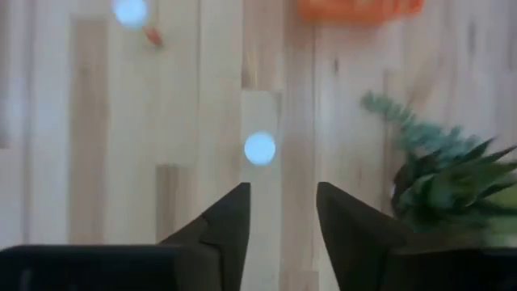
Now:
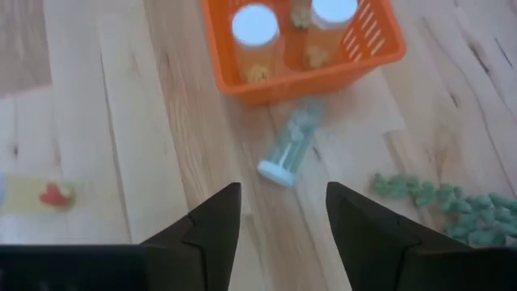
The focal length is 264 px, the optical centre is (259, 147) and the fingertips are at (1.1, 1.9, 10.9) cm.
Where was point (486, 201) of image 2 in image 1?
[427, 124]
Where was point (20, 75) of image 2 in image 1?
out of view
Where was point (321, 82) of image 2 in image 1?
[360, 16]
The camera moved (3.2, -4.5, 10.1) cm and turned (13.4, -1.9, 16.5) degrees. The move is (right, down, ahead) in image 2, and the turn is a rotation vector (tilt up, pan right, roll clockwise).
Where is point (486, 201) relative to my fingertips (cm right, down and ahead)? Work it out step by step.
Match in image 1: (427, 124)
Lens distortion: small
With the camera's turn undone = (427, 124) rotated by (-13.4, 1.9, -16.5) degrees = (432, 137)
Disparity in y = 137 - 201 = -64 px
Pixels from centre = 137 - 147 = -10 px
Depth = (focal length * move down - pixels from centre * move ahead) / disparity = (264 * (-4.5) - (-10) * 10.1) / (-64) = (-1188 - (-101)) / (-64) = -1087 / (-64) = 17.0 cm
Right of the camera: about 14.8 cm
Down from the camera: about 3.5 cm
From the fingertips = (right, down, depth) - fingertips = (14.8, 3.5, 17.0) - (1.1, 1.9, 10.9) = (13.7, 1.6, 6.1) cm
Between the fingers? no
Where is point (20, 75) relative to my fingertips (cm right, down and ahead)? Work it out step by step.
Match in image 1: out of view, so can't triangulate
Depth: about 21.9 cm
Right of the camera: about -20.1 cm
Down from the camera: about -6.1 cm
From the fingertips = (right, down, depth) - fingertips = (-20.1, -6.1, 21.9) - (1.1, 1.9, 10.9) = (-21.2, -8.0, 11.0) cm
Between the fingers? no
